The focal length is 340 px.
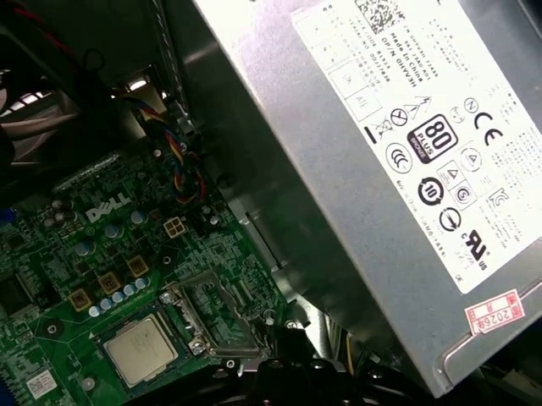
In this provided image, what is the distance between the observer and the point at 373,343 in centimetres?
10.3

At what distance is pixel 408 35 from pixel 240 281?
0.17 m

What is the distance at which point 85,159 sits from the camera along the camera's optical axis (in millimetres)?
152

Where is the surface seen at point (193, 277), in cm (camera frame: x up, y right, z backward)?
(-4.4, -4.8, -20.7)

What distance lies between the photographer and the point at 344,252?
7.8 cm

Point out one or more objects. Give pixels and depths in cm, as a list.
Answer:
- power supply [356,152]: 7.8 cm

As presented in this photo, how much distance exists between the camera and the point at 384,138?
7.9 centimetres

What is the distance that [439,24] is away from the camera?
0.08 m

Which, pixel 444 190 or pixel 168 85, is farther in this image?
pixel 168 85

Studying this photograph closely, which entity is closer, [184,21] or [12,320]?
[184,21]

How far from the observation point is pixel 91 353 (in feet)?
0.64

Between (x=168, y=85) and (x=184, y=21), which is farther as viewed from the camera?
(x=168, y=85)

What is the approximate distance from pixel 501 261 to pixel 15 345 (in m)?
0.24

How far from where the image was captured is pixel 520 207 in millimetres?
83

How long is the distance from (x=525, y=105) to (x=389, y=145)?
0.131 ft

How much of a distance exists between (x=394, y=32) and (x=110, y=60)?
129 mm

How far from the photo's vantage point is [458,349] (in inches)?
3.05

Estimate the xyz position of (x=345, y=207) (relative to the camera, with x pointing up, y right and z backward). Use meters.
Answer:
(0.000, 0.017, -0.077)
